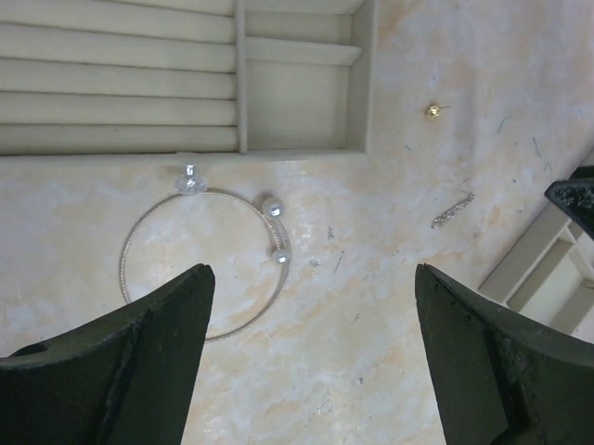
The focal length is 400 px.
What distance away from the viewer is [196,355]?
127 millimetres

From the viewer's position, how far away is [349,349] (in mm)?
339

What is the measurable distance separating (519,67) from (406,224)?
17.0cm

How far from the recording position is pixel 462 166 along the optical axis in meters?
0.338

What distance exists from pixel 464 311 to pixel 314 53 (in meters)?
0.197

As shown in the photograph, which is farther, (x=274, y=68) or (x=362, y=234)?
(x=362, y=234)

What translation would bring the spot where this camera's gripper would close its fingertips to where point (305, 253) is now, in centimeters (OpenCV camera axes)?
(0.1, 0.4, 14.9)

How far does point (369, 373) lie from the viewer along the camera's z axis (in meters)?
0.356

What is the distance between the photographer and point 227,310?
28.4 cm

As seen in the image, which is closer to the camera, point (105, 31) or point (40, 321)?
point (105, 31)

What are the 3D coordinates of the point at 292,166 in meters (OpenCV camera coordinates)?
(-0.003, -0.038, 0.277)

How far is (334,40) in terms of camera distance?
0.853 ft

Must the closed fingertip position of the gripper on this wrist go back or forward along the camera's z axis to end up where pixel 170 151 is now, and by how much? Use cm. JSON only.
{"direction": "forward", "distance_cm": 7.8}

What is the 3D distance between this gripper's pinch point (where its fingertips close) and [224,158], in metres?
0.112

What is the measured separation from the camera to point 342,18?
25.8 centimetres

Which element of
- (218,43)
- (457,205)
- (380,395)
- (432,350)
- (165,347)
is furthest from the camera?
(380,395)

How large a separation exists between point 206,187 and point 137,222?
46 millimetres

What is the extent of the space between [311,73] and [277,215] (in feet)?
0.316

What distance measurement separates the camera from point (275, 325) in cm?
30.3

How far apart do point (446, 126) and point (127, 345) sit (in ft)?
0.994

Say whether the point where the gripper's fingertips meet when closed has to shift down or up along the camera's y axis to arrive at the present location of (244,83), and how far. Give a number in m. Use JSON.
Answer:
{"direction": "up", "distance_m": 0.098}

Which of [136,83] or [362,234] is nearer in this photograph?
[136,83]

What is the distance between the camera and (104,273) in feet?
0.805

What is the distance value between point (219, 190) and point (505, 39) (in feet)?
0.867

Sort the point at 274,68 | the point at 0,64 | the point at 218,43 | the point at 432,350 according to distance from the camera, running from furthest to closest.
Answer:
the point at 274,68
the point at 218,43
the point at 0,64
the point at 432,350

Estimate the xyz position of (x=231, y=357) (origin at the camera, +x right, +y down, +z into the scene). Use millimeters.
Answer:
(-48, 99, 295)

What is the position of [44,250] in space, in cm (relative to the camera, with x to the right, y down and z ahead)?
(-14.2, 1.6, 22.9)
